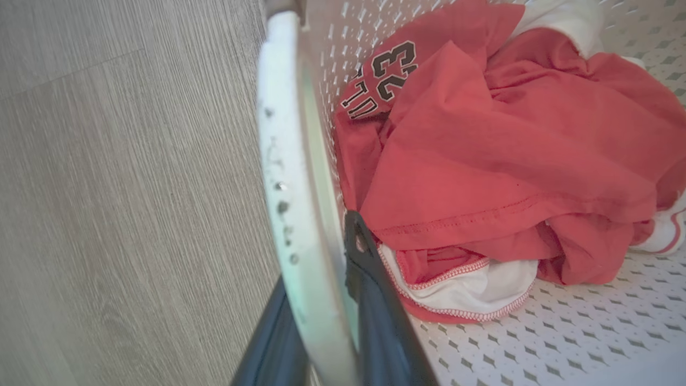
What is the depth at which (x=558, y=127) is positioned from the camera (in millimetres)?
149

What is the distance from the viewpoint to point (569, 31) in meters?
0.162

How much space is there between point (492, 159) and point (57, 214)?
14.53 inches

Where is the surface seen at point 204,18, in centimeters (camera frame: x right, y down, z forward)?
(-13.0, -16.4, 23.6)

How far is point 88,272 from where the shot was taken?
0.808 feet

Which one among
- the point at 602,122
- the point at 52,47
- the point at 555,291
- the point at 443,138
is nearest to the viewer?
the point at 443,138

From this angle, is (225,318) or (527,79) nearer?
(527,79)

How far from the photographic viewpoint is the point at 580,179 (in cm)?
13.0

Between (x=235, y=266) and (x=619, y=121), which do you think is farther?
(x=235, y=266)

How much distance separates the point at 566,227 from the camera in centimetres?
15.4

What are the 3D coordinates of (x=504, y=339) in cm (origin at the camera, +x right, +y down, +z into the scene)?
(9.6, 8.8, 15.7)

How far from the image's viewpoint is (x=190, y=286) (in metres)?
0.249

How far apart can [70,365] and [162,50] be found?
1.095 ft

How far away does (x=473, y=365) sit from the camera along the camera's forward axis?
0.472 feet

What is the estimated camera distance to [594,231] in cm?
15.5

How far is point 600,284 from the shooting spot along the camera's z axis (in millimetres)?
176

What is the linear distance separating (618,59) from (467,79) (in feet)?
0.457

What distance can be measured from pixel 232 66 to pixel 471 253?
256 millimetres

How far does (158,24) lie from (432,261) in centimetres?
31.4

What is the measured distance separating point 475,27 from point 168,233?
29.2 centimetres

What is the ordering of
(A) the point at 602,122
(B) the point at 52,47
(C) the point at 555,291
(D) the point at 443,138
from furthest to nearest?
1. (B) the point at 52,47
2. (C) the point at 555,291
3. (A) the point at 602,122
4. (D) the point at 443,138

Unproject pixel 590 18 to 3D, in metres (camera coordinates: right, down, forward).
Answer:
(0.167, -0.117, 0.164)

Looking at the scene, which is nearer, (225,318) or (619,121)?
(619,121)
